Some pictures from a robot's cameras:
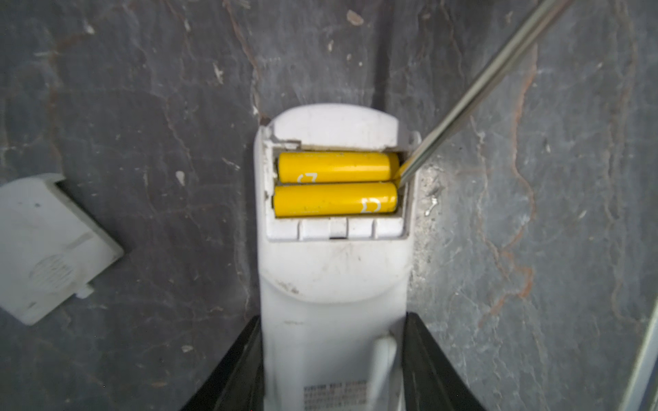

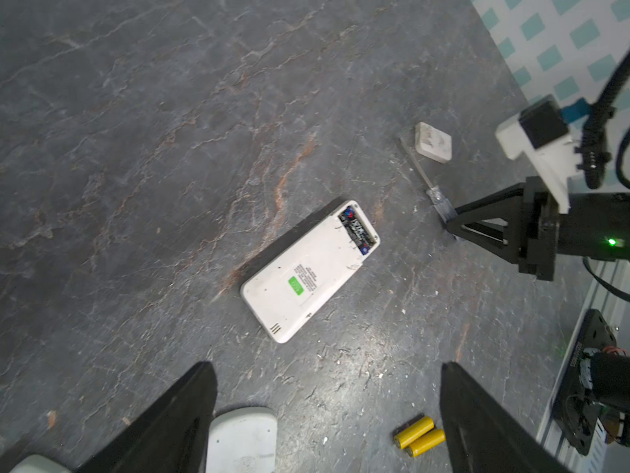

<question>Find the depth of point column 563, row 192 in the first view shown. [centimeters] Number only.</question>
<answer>9.9</answer>
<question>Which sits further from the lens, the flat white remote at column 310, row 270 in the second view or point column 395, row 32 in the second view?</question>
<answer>point column 395, row 32 in the second view</answer>
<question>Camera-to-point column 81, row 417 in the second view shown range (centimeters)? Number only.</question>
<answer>17.5</answer>
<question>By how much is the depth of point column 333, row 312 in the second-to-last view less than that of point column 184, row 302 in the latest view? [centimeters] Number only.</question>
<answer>12.5</answer>
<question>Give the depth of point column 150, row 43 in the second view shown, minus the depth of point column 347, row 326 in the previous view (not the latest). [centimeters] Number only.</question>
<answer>14.5</answer>
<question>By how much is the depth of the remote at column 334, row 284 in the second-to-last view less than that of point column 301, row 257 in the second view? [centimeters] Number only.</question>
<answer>15.3</answer>
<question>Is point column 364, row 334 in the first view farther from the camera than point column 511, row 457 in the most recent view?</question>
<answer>Yep</answer>
